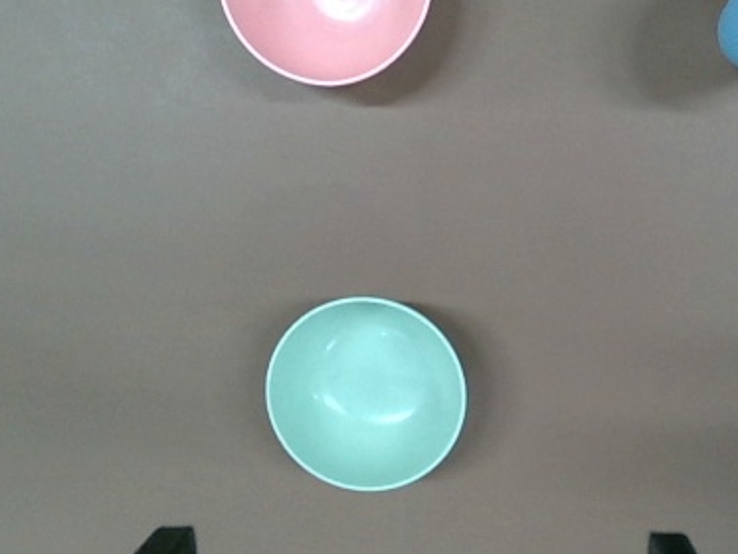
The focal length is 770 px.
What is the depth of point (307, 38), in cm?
51.4
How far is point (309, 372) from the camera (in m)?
0.545
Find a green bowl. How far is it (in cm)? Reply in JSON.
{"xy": [367, 384], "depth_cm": 56.2}
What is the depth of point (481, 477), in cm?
57.5
